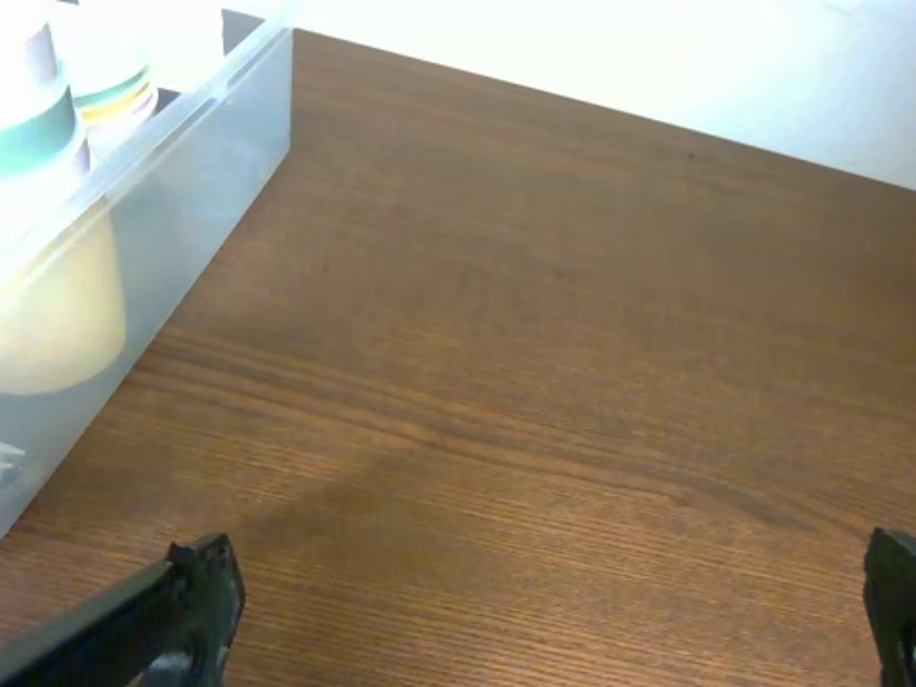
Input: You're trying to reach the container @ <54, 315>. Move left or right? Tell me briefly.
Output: From the hand's current position, the container @ <54, 315> is to the left.
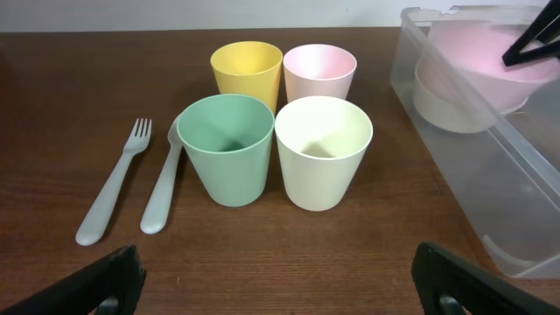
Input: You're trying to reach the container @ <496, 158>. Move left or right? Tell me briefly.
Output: From the hand's current position, the container @ <496, 158> is to the right.
